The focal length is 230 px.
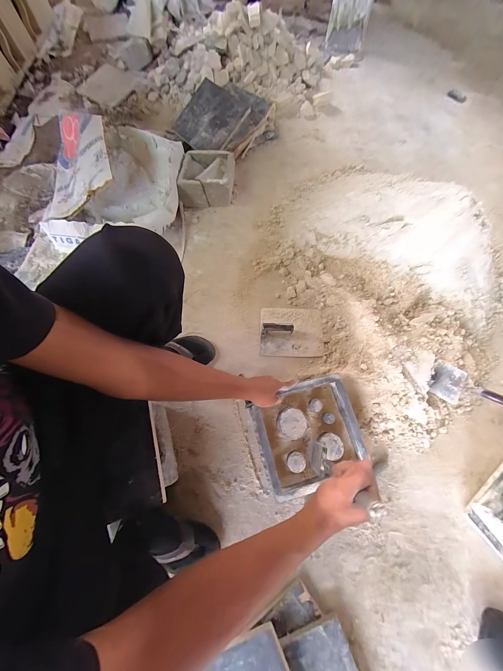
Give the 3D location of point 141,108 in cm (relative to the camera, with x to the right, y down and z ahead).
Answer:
(-50.9, -105.0, 105.3)

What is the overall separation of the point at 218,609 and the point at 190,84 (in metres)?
1.624

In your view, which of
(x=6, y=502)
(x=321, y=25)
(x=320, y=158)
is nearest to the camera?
(x=6, y=502)

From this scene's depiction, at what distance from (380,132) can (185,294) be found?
1.191 metres

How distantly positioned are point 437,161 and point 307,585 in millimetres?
1639

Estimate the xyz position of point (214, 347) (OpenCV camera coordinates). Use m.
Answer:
(-0.120, 0.038, 0.737)

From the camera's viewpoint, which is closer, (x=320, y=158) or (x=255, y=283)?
(x=255, y=283)

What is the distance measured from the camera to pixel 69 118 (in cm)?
79.1

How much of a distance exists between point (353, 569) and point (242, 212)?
1139mm

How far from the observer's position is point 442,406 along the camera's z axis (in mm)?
658

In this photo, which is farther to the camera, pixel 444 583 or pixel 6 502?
pixel 444 583

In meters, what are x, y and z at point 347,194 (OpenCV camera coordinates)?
(0.329, -0.482, 0.779)

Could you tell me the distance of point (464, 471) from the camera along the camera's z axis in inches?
24.56

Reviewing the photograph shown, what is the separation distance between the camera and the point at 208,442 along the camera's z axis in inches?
25.64

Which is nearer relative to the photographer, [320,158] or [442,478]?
[442,478]

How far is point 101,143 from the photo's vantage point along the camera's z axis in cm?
70.8

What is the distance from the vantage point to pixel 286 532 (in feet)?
1.010

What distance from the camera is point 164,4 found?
1187mm

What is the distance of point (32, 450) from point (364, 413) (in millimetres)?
703

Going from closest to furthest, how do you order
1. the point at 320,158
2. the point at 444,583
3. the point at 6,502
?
the point at 6,502 < the point at 444,583 < the point at 320,158

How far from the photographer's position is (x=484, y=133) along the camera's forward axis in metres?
1.111

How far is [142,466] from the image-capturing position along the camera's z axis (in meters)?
0.468

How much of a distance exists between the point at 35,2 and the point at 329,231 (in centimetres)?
198.5
